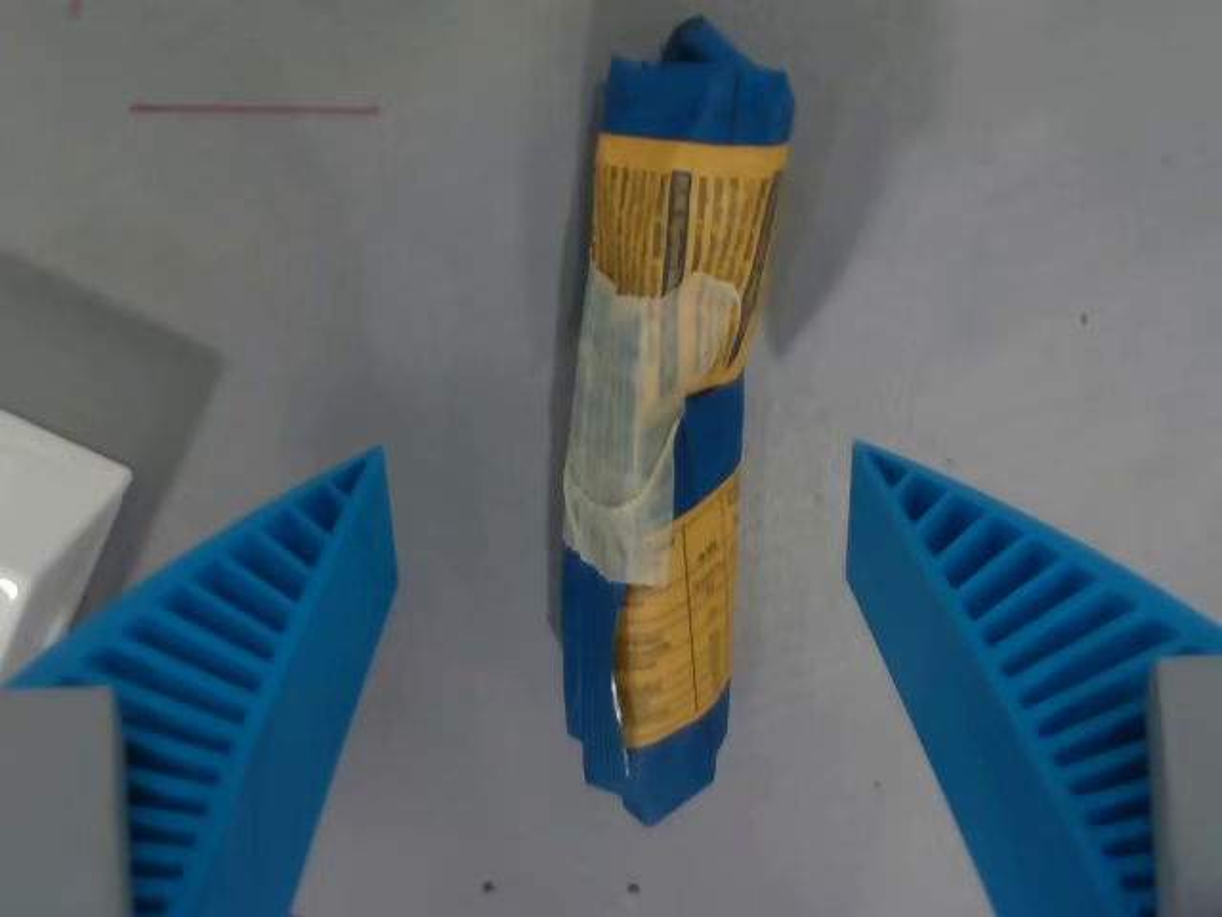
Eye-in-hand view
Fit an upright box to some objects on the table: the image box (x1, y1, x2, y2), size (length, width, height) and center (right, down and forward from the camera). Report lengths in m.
blue and yellow wrapped package: [561, 19, 794, 823], [0.149, 0.035, 0.036], [0.010, -0.002, 0.223] m

